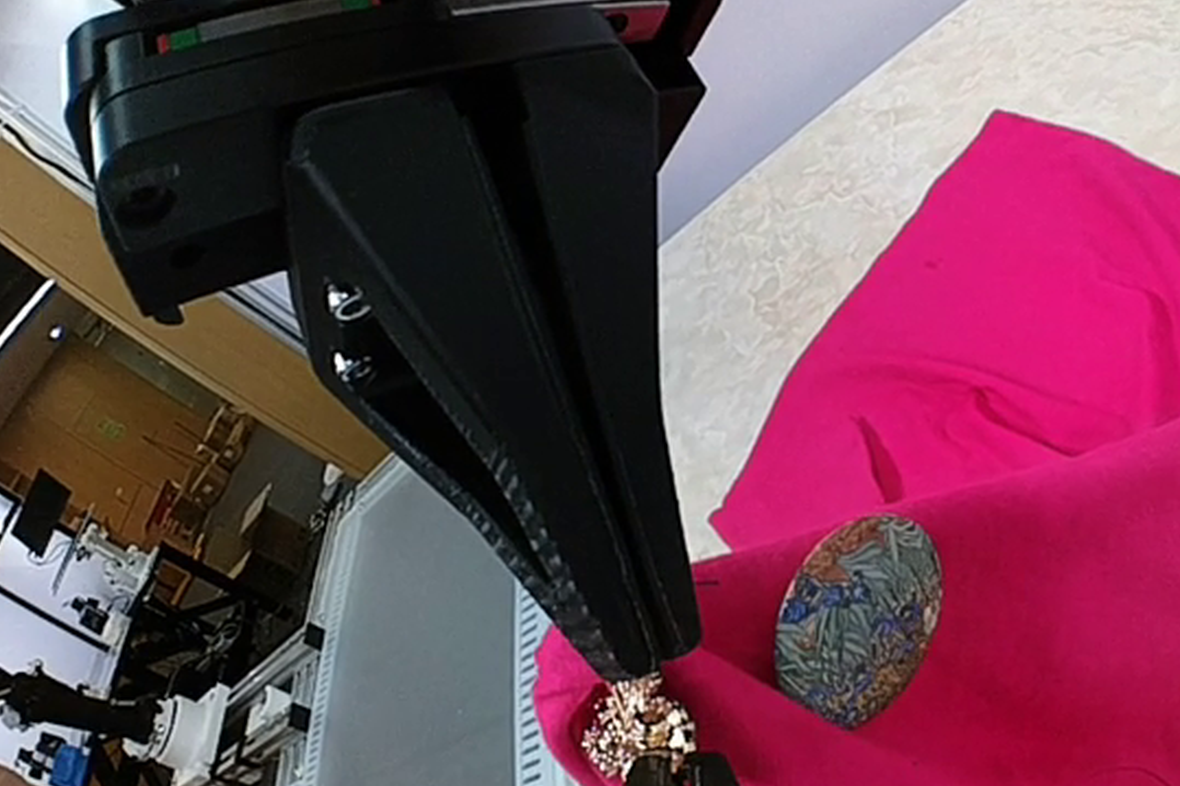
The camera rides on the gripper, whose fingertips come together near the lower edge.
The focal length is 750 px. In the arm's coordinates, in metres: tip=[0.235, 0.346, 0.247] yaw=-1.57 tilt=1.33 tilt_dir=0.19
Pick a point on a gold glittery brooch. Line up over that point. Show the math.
Gold glittery brooch: at (640, 723)
Going straight down, the gripper lands at: (670, 780)
Error right in the image ≈ -0.001 m
Error up in the image ≈ 0.007 m
Image right, in the arm's axes = (cos(yaw), sin(yaw)) = (cos(-1.57), sin(-1.57)) = (0.001, -1.000)
Image up, in the arm's axes = (-sin(yaw), cos(yaw)) = (1.000, 0.001)
Move = error right × image right + error up × image up = -0.001 × (0.001, -1.000) + 0.007 × (1.000, 0.001) = (0.007, 0.001) m
New position = tip + move = (0.235, 0.346) + (0.007, 0.001) = (0.242, 0.347) m
Distance to move = √(0.007² + 0.001²) = 0.007 m
Lined up to begin with (within 0.02 m)? 0.007 < 0.02, so yes
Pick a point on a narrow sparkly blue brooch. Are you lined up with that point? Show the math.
Narrow sparkly blue brooch: at (859, 618)
Going straight down, the gripper lands at: (670, 780)
Error right in the image ≈ 0.019 m
Error up in the image ≈ 0.033 m
Image right, in the arm's axes = (cos(yaw), sin(yaw)) = (cos(-1.57), sin(-1.57)) = (0.001, -1.000)
Image up, in the arm's axes = (-sin(yaw), cos(yaw)) = (1.000, 0.001)
Move = error right × image right + error up × image up = 0.019 × (0.001, -1.000) + 0.033 × (1.000, 0.001) = (0.033, -0.019) m
New position = tip + move = (0.235, 0.346) + (0.033, -0.019) = (0.268, 0.327) m
Distance to move = √(0.033² + (-0.019)²) = 0.038 m
Lined up (within 0.02 m)? 0.038 ≥ 0.02, so no
